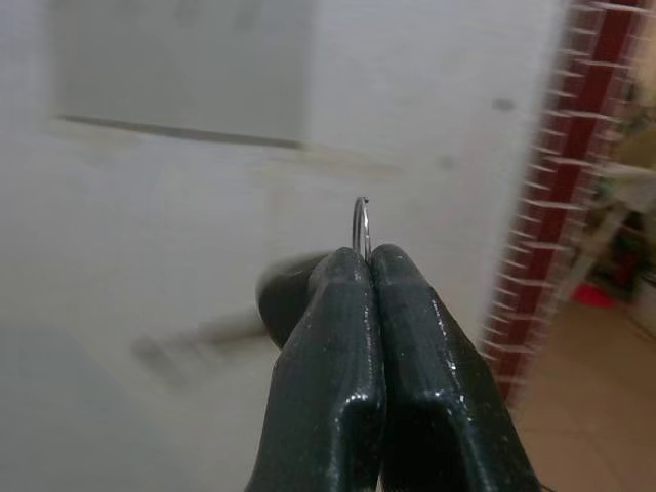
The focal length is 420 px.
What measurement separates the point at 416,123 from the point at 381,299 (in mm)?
457

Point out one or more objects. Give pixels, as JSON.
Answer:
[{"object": "thin wire ring", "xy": [361, 229]}]

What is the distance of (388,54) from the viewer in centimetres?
46.7

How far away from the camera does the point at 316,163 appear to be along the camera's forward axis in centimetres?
51.4

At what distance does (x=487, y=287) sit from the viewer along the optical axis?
1.863 ft

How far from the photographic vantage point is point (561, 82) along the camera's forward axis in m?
0.472

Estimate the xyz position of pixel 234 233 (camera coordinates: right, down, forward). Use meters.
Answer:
(-0.125, -0.010, 0.551)

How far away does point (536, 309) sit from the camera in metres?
0.556

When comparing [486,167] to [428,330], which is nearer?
[428,330]

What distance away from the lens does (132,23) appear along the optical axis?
462 millimetres

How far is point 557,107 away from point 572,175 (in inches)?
3.31

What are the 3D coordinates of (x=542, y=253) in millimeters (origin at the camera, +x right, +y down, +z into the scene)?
(277, 17, 534)

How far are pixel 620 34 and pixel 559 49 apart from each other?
0.059 meters

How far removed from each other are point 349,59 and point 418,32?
3.22 inches

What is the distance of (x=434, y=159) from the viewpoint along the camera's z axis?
0.509m

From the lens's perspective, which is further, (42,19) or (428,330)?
(42,19)

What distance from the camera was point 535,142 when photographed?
0.497 meters
